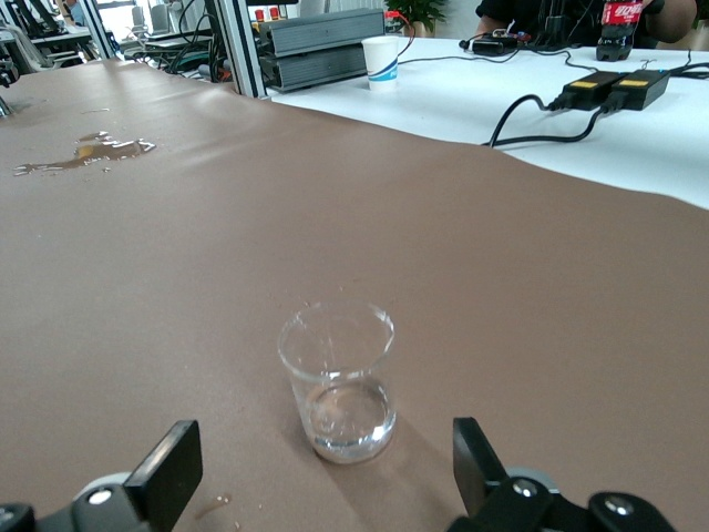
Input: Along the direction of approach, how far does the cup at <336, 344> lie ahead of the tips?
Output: Around 7.3 cm to go.
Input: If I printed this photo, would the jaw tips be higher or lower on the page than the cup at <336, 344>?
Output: In the photo, the jaw tips appear lower than the cup at <336, 344>.
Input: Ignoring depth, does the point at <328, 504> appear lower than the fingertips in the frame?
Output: Yes.
